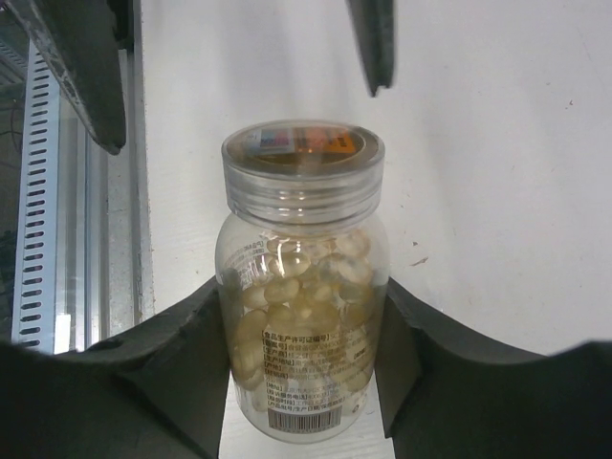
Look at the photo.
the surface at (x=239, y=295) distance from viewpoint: 9.9 centimeters
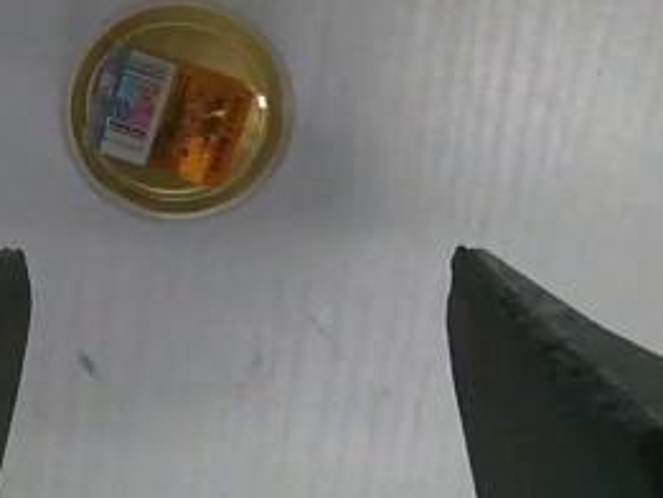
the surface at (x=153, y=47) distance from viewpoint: 16.0 centimeters
